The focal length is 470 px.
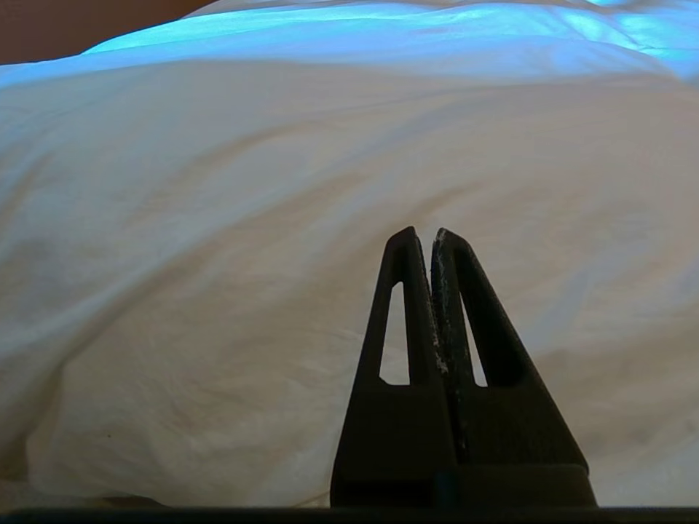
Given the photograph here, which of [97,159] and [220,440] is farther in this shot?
[97,159]

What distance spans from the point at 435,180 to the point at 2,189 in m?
0.374

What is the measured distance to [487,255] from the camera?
1.056ft

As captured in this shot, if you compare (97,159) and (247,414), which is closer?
(247,414)

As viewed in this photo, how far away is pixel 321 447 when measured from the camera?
0.355 metres

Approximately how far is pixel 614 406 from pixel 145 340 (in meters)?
0.339

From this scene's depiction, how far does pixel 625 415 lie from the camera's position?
0.933ft

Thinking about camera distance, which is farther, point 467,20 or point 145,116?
point 467,20

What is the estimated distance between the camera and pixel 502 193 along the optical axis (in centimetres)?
33.4

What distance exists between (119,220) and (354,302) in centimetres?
20.5

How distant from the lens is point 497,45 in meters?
0.618

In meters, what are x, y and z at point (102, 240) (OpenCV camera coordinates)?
(-0.195, -0.017, 0.391)

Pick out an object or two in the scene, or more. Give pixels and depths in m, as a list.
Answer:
- duvet [293,218]: 0.356 m

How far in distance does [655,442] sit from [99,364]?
408mm

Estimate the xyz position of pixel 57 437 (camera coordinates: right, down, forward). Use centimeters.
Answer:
(-24.9, 15.0, 42.3)

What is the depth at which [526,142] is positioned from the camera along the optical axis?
1.176ft

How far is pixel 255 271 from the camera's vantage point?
1.154ft

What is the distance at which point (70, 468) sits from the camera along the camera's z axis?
437 mm
